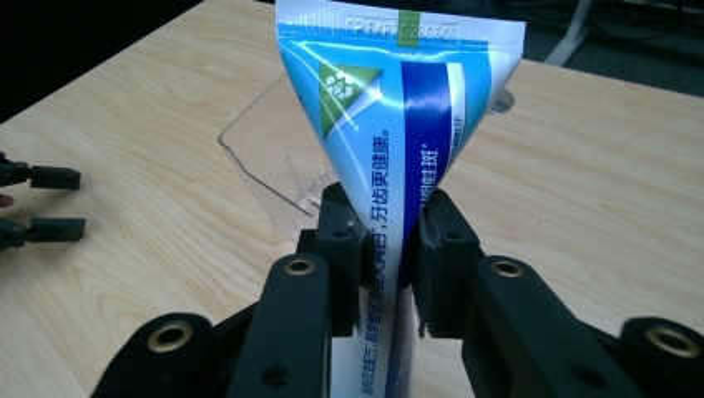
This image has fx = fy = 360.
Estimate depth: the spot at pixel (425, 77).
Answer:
7.8 cm.
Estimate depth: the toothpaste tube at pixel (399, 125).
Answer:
7.9 cm.
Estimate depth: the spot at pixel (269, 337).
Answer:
5.4 cm.
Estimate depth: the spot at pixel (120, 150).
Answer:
41.8 cm.
